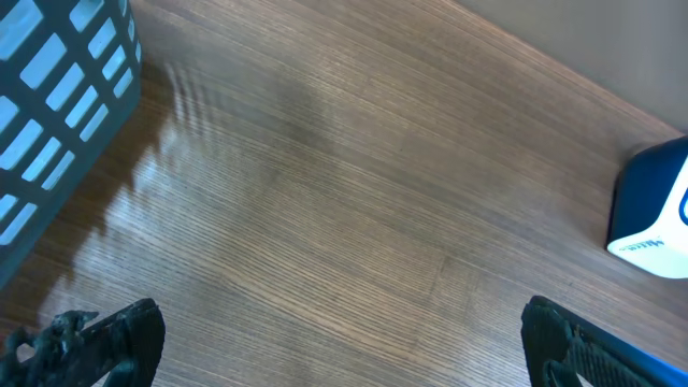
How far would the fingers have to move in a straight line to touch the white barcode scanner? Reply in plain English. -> The straight-line distance between the gripper tips and the white barcode scanner is 35.1 cm.
